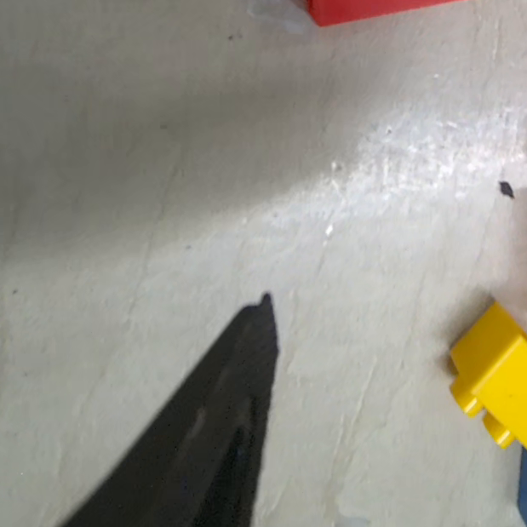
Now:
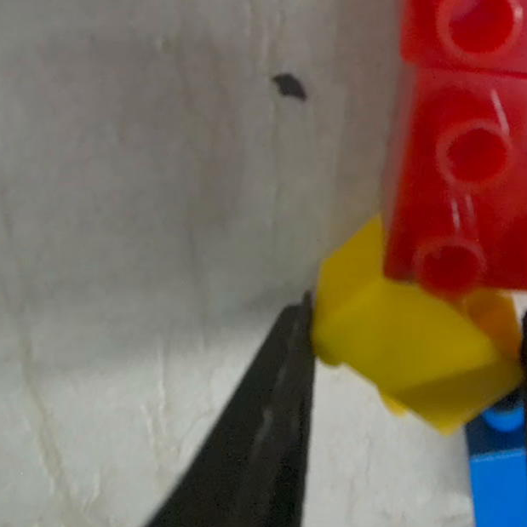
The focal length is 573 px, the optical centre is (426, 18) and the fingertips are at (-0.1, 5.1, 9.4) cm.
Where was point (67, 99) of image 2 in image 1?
[393, 182]
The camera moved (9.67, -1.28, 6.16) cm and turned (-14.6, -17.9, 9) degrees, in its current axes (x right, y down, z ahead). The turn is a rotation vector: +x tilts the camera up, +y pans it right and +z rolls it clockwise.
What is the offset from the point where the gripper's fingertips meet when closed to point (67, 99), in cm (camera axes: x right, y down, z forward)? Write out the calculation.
Same point in image 1: (393, 182)
Lens distortion: small
Corrected for the turn = (393, 182) rotated by (14.6, 17.9, -9) degrees = (588, 23)
Shift in x = 588 − 67 = 521 px
Pixels from centre = 588 − 426 = 162 px
Depth = (focal length × move right − pixels from centre × move ahead) ÷ shift = (573 × 9.67 − 162 × 6.16) ÷ 521 = (5540.91 − 997.92) ÷ 521 = 4542.99 ÷ 521 = 8.7 cm
Right of the camera = (x − centre x) × depth ÷ focal length = (67 − 426) × 8.7 ÷ 573 = -5.5 cm
Down from the camera = (y − centre y) × depth ÷ focal length = (99 − 18) × 8.7 ÷ 573 = 1.2 cm
From the fingertips = (right, down, depth) − fingertips = (-5.5, 1.2, 8.7) − (-0.1, 5.1, 9.4) = (-5.4, -3.9, -0.7) cm
Between the fingers? no
